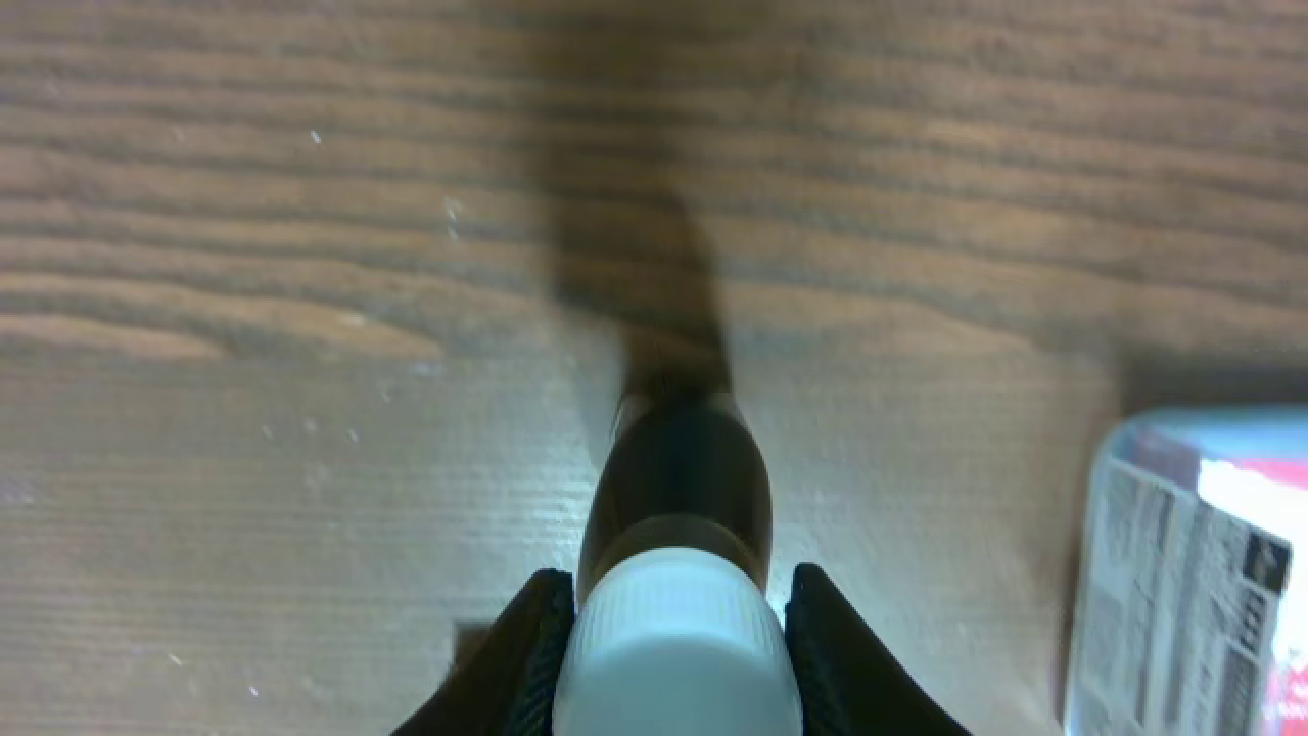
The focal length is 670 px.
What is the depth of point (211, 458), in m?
0.18
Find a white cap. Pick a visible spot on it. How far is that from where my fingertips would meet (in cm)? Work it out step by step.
Where the fingertips would meet: pixel (650, 604), depth: about 9.5 cm
White cap: pixel (679, 671), depth: about 7.2 cm
Ahead = object depth - fingertip depth = 7.2 - 9.5 = -2.3 cm
Right of the fingertips: about 0.3 cm
Down from the fingertips: about -0.1 cm
Total distance = sqrt(ahead^2 + right^2 + down^2) = sqrt((-2.3)^2 + 0.3^2 + (-0.1)^2) = 2.3 cm
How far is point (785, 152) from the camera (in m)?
0.17
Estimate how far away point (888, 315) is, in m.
0.18
